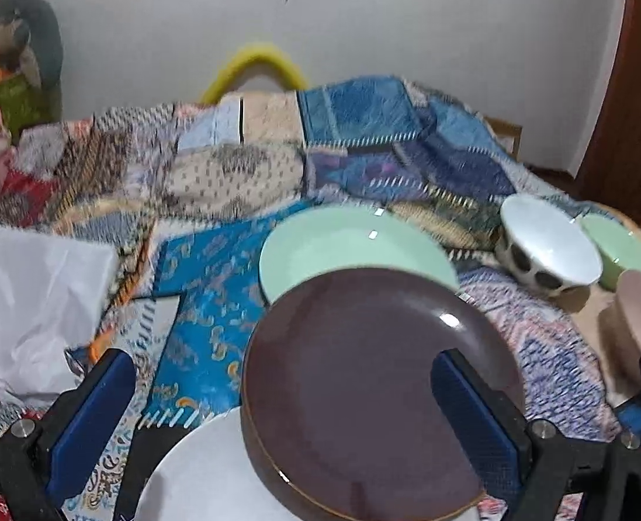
Guess how far the spot at <78, 251> is from the lens. No need to be exact.
approx. 45 cm
Work out how far the spot at <78, 251> is from the spot at <440, 131>. No need to be exact.
approx. 73 cm
I'd like to know which is nearer the camera: the spot at <122, 445> or the spot at <416, 223>.
the spot at <122, 445>
Give the depth of the spot at <428, 221> relative to the camera. No need to be exact.
approx. 39 cm
distance camera the spot at <404, 285>
No need to be exact.
approx. 28 cm
Check which of the spot at <113, 516> and the spot at <440, 131> is farther from the camera.
the spot at <440, 131>
Straight-line distance, the spot at <122, 445> to the spot at <113, 516>? No need to be exact.
approx. 6 cm
I'd like to know the distance between the spot at <428, 221> and the spot at <404, 285>. No need to be exact.
approx. 14 cm
